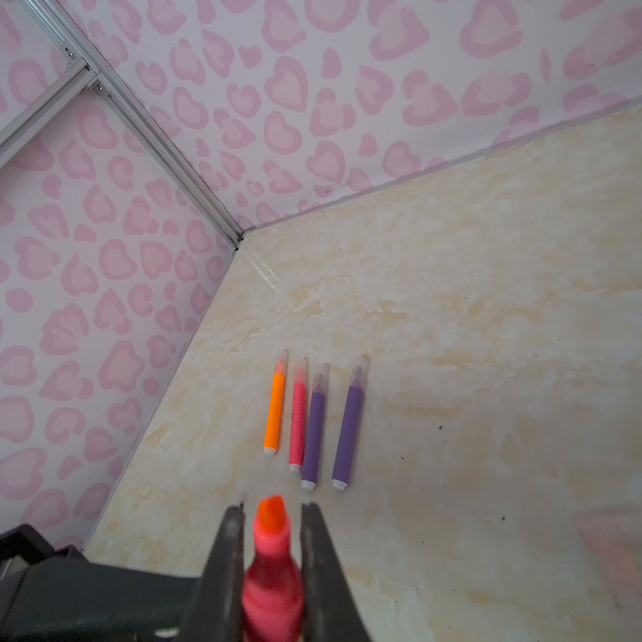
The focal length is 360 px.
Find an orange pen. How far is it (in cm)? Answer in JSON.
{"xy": [283, 355], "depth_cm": 49.4}
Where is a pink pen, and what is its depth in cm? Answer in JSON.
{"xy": [297, 440], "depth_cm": 39.3}
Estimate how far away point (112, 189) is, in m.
0.67
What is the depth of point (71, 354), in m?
0.61
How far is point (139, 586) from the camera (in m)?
0.10
